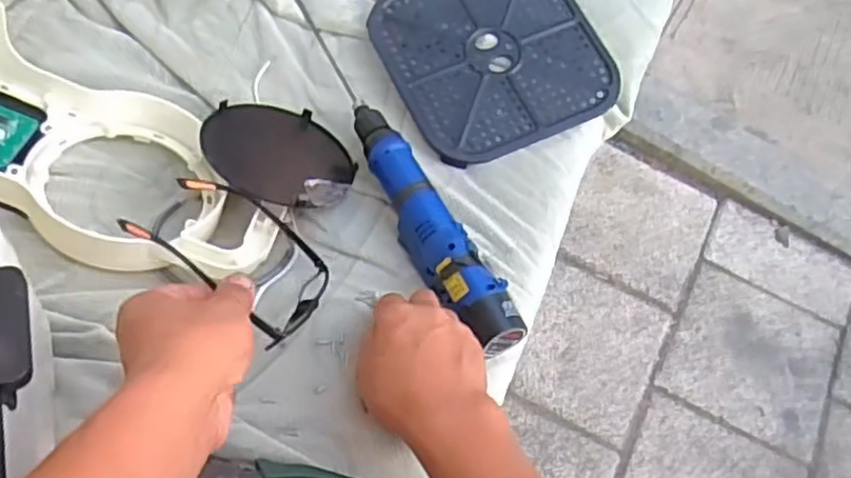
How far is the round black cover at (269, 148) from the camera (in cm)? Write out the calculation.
Opposite edges: (200, 145), (357, 166)
Real size ≈ 15.0 cm
Size in pixels = √((357 − 200)² + (166 − 145)²) = 158 px
Focal length ≈ 720 px
Distance from the camera = focal length × real size ÷ size in pixels = 720 × 15.0 ÷ 158 = 68.4 cm
